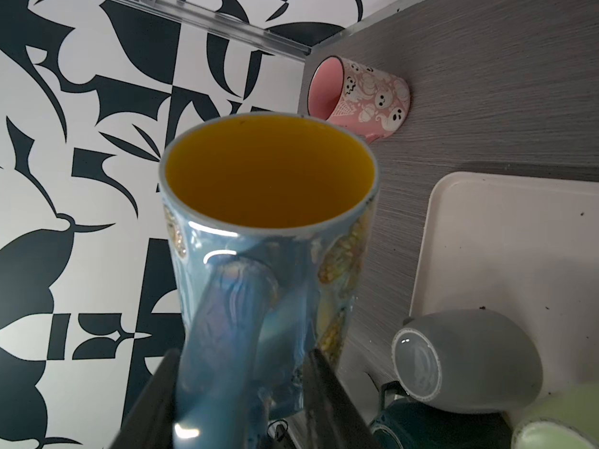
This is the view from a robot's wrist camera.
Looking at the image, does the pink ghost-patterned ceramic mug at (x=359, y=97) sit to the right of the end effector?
Yes.
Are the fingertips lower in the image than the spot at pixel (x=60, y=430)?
No.
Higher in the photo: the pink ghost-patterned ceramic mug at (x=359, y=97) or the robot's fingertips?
The pink ghost-patterned ceramic mug at (x=359, y=97) is higher in the photo.
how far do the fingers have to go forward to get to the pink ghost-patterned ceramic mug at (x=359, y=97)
Something like 350 millimeters.
